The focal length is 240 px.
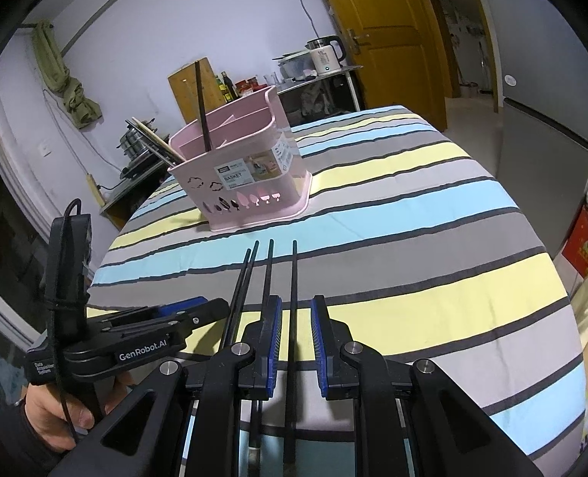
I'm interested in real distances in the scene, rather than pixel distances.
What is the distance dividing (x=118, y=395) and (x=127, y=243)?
408 mm

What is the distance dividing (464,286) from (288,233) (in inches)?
7.04

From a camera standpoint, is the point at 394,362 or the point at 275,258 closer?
the point at 394,362

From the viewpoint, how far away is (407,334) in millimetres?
137

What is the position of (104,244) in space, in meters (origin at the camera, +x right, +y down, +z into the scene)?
(-1.177, 0.031, 1.113)

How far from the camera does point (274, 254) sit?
239mm

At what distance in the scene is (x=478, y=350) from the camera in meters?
0.105

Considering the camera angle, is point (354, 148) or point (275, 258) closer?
point (275, 258)

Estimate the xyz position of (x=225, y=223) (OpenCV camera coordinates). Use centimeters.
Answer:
(-9.2, -2.1, 30.8)

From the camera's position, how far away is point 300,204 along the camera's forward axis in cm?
27.7

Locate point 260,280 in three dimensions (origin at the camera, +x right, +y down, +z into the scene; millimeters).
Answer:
(-32, 40, 222)

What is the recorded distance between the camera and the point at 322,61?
3.462 feet

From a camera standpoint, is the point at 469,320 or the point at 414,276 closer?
the point at 469,320

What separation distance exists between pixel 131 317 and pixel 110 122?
6.116ft

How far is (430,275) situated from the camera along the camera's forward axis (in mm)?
157

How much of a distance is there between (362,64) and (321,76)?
1.202ft

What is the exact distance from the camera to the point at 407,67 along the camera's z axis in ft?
4.035

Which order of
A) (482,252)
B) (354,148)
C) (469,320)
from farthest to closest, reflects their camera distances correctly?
(354,148) > (482,252) > (469,320)

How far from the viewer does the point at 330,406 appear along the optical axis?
0.403 feet

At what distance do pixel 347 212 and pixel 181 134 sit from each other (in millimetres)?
250

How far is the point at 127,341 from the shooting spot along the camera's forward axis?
99mm

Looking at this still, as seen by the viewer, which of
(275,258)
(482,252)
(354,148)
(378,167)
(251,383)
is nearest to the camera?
(251,383)

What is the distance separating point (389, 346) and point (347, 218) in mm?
135
